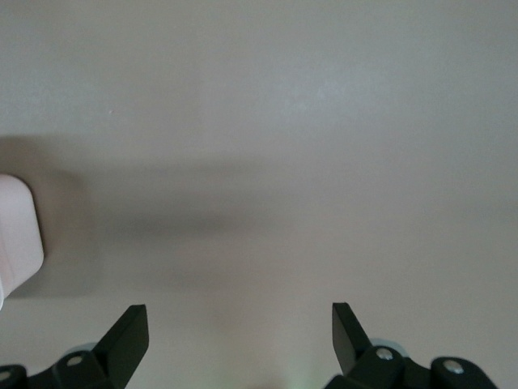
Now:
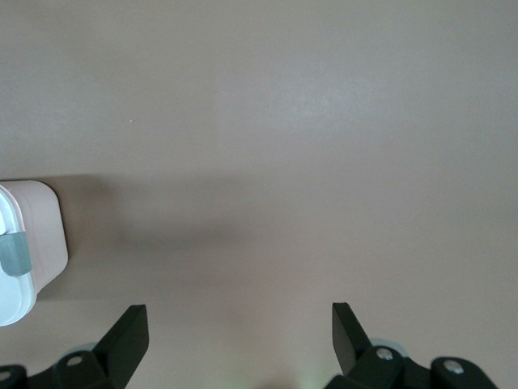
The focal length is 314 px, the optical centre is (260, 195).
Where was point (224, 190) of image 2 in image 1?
[211, 187]
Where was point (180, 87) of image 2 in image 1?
[164, 75]
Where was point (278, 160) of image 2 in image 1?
[268, 156]
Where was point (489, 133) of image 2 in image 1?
[494, 132]
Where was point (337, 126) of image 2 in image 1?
[333, 121]
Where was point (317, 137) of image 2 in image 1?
[311, 133]
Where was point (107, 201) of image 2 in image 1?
[85, 196]
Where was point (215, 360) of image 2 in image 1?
[200, 363]
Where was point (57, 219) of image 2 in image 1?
[30, 215]
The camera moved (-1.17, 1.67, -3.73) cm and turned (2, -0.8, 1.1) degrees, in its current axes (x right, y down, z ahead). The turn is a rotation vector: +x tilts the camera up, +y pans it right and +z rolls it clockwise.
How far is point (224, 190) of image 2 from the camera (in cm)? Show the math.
In image 1: (211, 187)
Lens distortion: small
Corrected for the turn = (211, 187) rotated by (-2, 0.8, -1.1) degrees = (215, 199)
Parallax in x = 215 − 224 = -9 px, too small to triangulate
Depth ≈ 60.4 cm
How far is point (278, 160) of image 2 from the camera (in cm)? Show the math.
In image 1: (268, 156)
Lens distortion: small
Corrected for the turn = (268, 156) rotated by (-2, 0.8, -1.1) degrees = (272, 167)
Parallax in y = 167 − 160 = 7 px, too small to triangulate
Depth ≈ 59.0 cm
